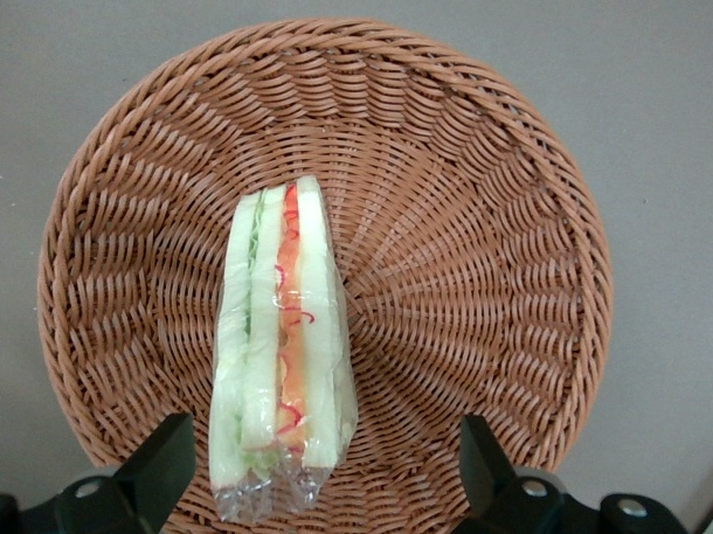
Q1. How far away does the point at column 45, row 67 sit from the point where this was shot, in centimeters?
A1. 27.2 centimeters

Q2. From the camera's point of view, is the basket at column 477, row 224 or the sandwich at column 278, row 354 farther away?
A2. The basket

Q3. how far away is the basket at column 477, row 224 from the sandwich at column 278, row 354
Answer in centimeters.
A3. 14.3 centimeters

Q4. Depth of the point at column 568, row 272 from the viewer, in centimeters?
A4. 23.3 centimeters

